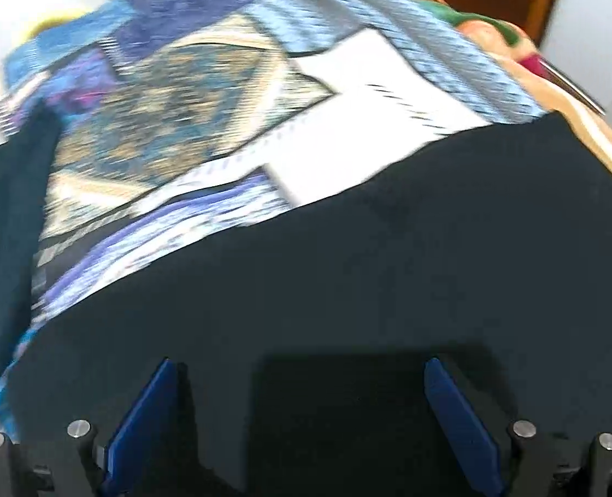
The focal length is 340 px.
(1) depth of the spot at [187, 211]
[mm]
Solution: 180 mm or so.
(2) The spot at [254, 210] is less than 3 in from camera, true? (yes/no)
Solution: No.
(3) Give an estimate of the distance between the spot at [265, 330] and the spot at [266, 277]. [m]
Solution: Somewhere around 0.021 m.
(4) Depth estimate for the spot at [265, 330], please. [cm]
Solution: The depth is 11.5 cm.
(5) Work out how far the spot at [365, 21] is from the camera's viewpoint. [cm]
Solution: Estimated at 27.3 cm.
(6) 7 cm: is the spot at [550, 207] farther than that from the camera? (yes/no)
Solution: Yes.
